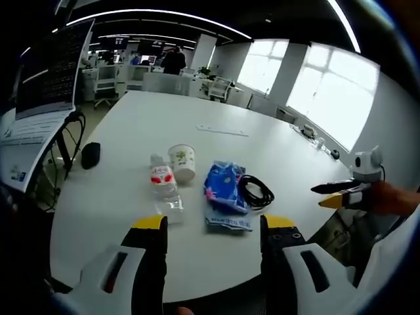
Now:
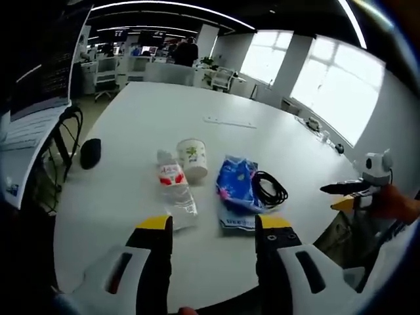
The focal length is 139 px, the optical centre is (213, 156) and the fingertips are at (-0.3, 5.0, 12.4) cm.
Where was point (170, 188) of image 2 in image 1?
[160, 186]
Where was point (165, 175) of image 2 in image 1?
[155, 175]
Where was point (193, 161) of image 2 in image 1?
[182, 164]
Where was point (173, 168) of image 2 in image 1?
[163, 169]
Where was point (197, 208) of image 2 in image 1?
[183, 205]
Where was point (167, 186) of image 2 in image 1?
[157, 184]
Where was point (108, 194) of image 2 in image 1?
[105, 192]
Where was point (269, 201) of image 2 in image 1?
[255, 203]
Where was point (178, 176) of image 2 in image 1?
[167, 176]
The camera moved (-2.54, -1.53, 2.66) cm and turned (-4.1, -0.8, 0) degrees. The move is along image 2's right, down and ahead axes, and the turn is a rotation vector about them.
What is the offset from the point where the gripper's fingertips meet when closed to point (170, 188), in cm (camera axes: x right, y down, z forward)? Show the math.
Same point in image 1: (160, 186)
Lens distortion: small
With the camera's turn undone = (160, 186) rotated by (4.1, 0.8, 0) degrees = (163, 176)
Shift in y = 176 − 188 = -12 px
Pixels from centre = 176 − 156 = 20 px
Depth = (focal length × move down − pixels from centre × move ahead) / shift = (139 × (-1.53) − 20 × 2.66) / (-12) = (-212.67 − 53.2) / (-12) = -265.87 / (-12) = 22.2 cm
Right of the camera ≈ -7.2 cm
Down from the camera ≈ 5.3 cm
From the fingertips = (right, down, depth) − fingertips = (-7.2, 5.3, 22.2) − (-0.3, 5.0, 12.4) = (-6.9, 0.3, 9.8) cm
Is that point where the fingertips would close? no
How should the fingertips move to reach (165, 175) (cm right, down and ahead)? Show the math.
Same point in image 1: (155, 175)
Lens distortion: small
With the camera's turn undone = (155, 175) rotated by (4.1, 0.8, 0) degrees = (158, 165)
Shift in y = 165 − 175 = -10 px
Pixels from centre = 165 − 156 = 9 px
Depth = (focal length × move down − pixels from centre × move ahead) / shift = (139 × (-1.53) − 9 × 2.66) / (-10) = (-212.67 − 23.94) / (-10) = -236.61 / (-10) = 23.7 cm
Right of the camera ≈ -8.8 cm
Down from the camera ≈ 3.4 cm
From the fingertips = (right, down, depth) − fingertips = (-8.8, 3.4, 23.7) − (-0.3, 5.0, 12.4) = (-8.5, -1.6, 11.3) cm
Is that point where the fingertips would close? no
